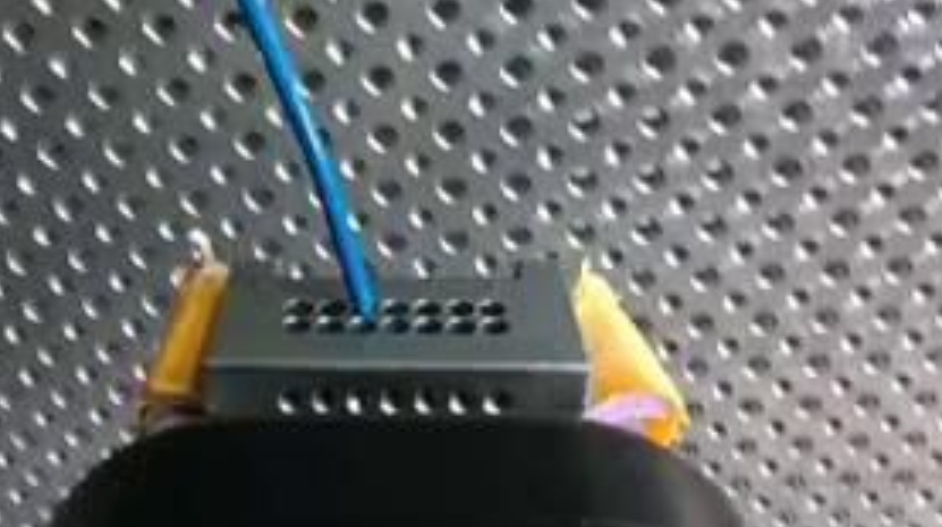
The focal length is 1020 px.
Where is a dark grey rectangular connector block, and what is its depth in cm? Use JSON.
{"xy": [464, 348], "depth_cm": 10.7}
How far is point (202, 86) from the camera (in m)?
0.300
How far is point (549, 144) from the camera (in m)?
0.308
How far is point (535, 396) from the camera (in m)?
0.106
